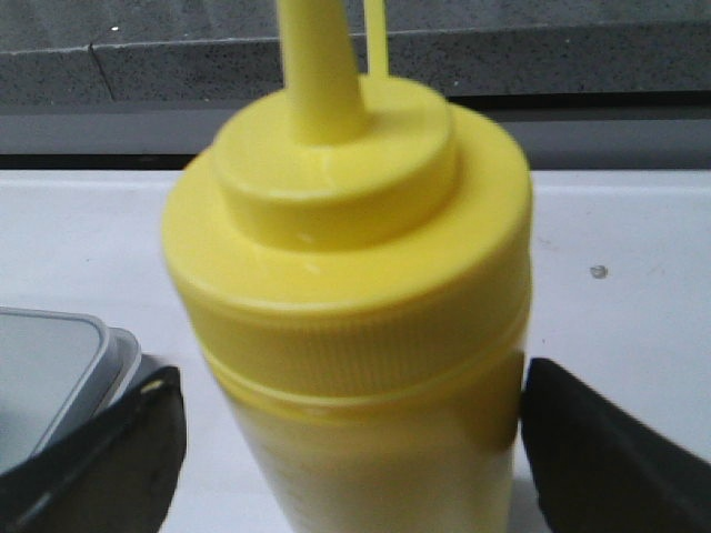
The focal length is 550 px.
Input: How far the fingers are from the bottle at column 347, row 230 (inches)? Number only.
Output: 2.3
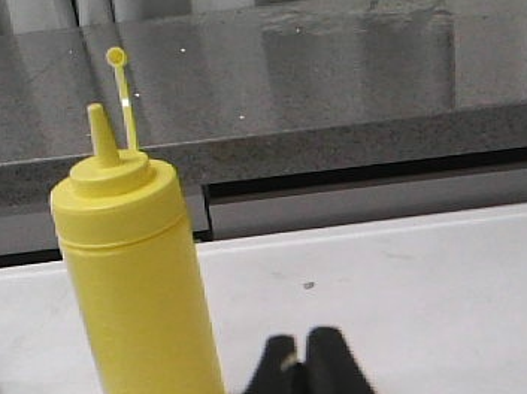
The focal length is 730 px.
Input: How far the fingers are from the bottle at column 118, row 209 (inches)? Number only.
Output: 9.0
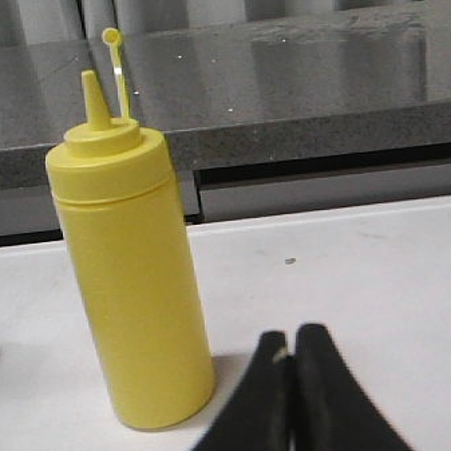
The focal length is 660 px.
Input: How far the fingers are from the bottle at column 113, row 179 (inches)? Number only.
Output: 8.7
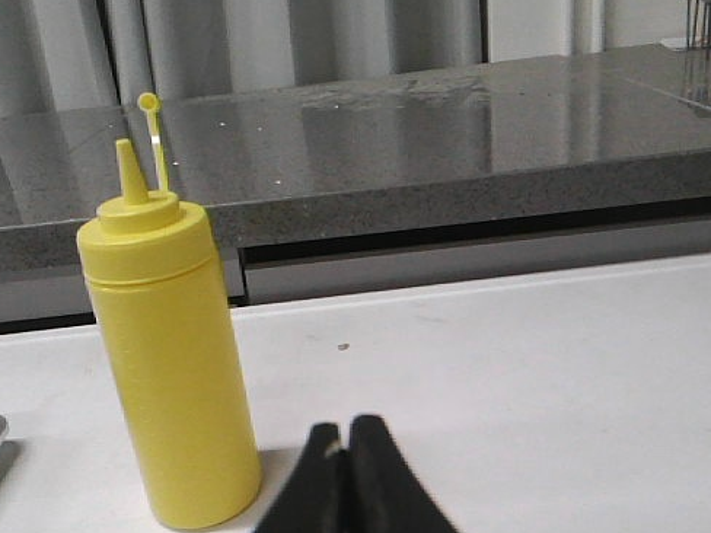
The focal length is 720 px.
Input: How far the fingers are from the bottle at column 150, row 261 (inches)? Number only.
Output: 8.6
